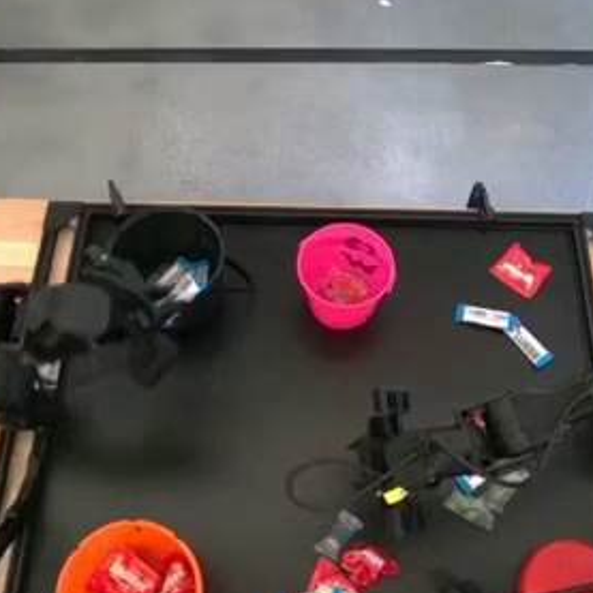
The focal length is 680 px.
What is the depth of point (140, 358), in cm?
81.6
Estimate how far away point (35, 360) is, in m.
0.759
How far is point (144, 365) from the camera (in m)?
0.814
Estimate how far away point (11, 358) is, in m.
0.774
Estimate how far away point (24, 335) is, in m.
0.718
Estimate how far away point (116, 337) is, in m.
0.820
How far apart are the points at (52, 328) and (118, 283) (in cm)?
10.1
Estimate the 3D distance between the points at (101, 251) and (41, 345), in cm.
16.0
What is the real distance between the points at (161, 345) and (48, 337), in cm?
13.4
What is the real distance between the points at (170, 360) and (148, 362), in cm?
2.6
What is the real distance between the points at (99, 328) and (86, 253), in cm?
11.4
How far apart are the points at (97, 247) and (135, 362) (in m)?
0.154
